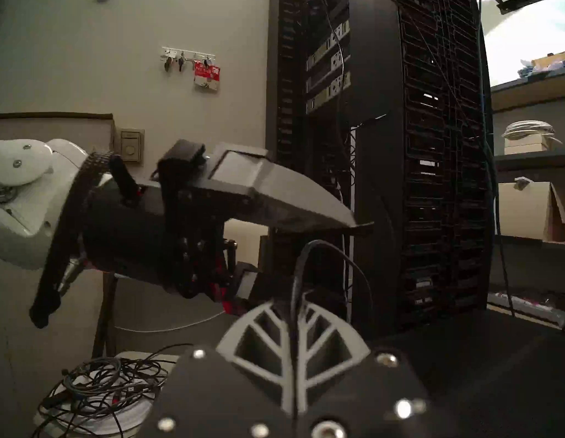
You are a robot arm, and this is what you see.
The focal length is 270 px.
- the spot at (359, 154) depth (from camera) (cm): 55.9
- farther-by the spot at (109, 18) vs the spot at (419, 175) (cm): 43.4
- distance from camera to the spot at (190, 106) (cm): 105.8
